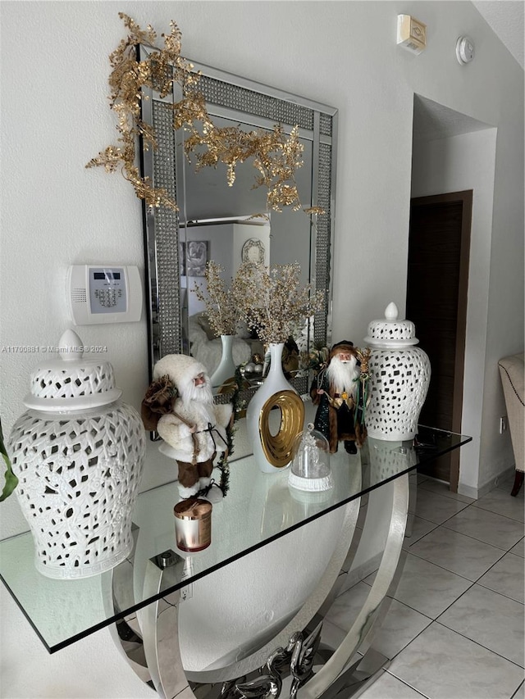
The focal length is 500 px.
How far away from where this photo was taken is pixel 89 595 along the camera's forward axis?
0.96 metres

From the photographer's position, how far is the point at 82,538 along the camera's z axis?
37.8 inches

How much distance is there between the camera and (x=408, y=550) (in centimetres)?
262

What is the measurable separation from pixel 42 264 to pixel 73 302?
11 cm

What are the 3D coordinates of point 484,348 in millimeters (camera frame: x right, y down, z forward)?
(1341, -5, 3012)

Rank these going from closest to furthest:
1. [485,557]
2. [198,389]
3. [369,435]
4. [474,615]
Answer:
1. [198,389]
2. [369,435]
3. [474,615]
4. [485,557]

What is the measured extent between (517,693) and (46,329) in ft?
6.35

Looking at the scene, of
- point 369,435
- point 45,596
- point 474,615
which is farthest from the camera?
point 474,615

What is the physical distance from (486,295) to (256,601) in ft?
7.11

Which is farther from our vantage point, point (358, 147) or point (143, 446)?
point (358, 147)

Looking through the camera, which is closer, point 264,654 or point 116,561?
point 116,561

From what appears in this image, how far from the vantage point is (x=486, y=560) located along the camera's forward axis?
8.22 feet

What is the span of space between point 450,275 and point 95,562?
285 cm

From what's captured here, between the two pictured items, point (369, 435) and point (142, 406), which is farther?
point (369, 435)

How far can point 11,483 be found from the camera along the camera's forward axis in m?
0.89

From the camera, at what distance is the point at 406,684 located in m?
1.75

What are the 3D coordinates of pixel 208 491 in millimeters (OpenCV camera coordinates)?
(-135, 356, 1250)

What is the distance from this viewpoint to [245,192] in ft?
4.89

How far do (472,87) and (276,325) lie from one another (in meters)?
1.94

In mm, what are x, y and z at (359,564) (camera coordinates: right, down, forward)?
(454, 1003, 2326)

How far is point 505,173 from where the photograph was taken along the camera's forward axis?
9.75 ft

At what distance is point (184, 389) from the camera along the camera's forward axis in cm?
114

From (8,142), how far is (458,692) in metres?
2.13
